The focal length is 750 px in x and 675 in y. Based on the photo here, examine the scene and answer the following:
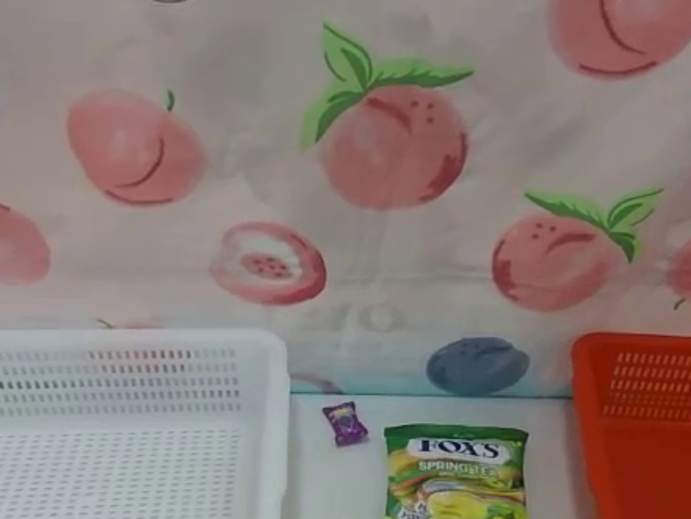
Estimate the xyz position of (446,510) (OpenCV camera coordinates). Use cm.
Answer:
(8.4, 23.5, 60.6)

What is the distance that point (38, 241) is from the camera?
0.641m

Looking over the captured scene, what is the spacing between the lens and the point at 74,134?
0.572 meters

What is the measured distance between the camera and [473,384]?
741 millimetres

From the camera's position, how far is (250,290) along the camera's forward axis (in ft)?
2.200

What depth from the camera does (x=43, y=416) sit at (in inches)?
28.72

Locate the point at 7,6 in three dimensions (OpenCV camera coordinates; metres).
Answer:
(-0.201, -0.164, 0.519)

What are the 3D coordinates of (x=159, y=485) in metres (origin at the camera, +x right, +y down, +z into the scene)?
(-0.167, 0.224, 0.668)

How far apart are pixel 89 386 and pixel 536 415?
1.423 ft

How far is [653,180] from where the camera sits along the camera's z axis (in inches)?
22.71

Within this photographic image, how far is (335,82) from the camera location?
1.739ft

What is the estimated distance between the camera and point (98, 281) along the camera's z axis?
0.668 metres

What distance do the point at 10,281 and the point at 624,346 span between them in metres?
0.548

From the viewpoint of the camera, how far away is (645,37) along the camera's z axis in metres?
0.501
